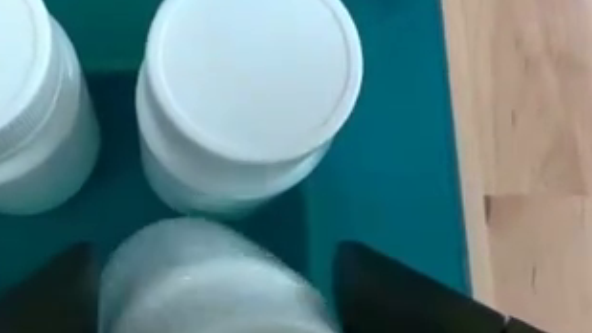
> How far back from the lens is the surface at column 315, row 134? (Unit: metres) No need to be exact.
~0.10 metres
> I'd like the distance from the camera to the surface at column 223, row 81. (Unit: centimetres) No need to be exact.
~10 centimetres
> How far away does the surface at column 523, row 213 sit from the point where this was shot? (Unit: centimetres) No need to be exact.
~19 centimetres
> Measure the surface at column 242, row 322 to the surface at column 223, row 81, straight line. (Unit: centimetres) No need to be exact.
~4 centimetres
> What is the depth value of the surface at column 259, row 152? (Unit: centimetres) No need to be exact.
~10 centimetres
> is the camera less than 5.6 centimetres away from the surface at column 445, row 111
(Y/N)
N
